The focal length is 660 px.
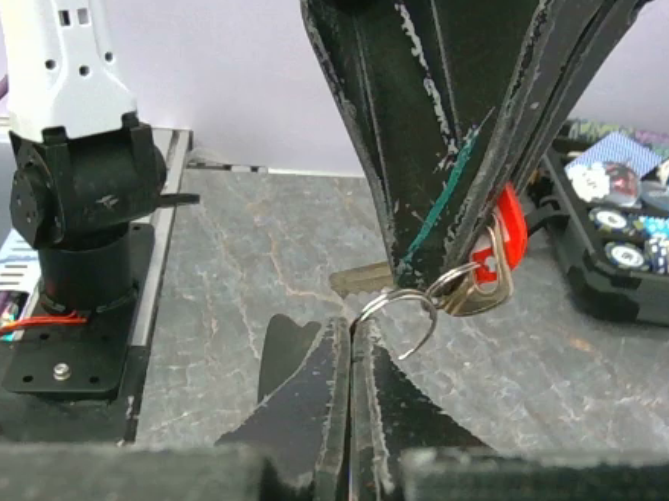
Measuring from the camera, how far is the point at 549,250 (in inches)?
24.97

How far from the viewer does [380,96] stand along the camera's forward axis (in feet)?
0.508

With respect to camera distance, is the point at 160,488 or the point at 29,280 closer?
the point at 160,488

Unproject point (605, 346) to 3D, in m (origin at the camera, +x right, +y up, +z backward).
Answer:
(0.220, -0.078, -0.523)

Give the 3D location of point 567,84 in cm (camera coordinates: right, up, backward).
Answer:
(4.9, 3.5, -13.7)

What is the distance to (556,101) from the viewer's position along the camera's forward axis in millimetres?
139

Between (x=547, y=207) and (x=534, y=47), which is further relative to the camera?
(x=547, y=207)

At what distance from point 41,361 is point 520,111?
15.39 inches

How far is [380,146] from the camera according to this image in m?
0.156

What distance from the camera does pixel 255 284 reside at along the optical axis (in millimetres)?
542

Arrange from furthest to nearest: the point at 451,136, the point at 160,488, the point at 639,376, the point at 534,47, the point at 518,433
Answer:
the point at 639,376 > the point at 518,433 > the point at 451,136 > the point at 534,47 > the point at 160,488

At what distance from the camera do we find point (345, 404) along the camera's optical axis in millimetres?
94

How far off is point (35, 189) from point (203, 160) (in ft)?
1.271

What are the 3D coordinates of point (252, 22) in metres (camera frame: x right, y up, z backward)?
(-0.086, 0.242, -0.700)

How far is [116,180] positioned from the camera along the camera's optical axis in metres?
0.409

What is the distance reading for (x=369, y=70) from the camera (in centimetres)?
15.5

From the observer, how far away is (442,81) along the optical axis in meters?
0.143

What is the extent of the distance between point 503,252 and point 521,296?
0.438 meters

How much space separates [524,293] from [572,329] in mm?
54

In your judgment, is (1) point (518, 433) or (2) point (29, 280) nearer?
(1) point (518, 433)

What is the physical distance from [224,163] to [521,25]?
679mm

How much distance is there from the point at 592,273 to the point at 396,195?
0.422 m

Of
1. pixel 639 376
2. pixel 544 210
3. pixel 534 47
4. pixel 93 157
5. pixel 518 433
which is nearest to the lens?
pixel 534 47
